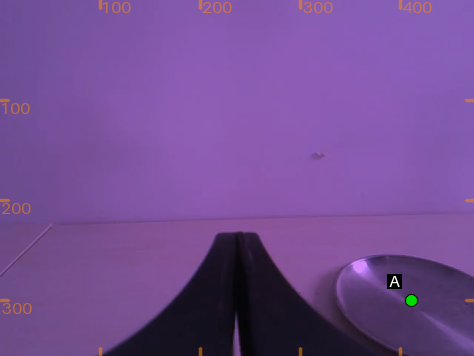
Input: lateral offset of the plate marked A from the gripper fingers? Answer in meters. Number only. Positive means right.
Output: 0.216
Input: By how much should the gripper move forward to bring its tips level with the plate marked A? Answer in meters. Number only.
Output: 0.267
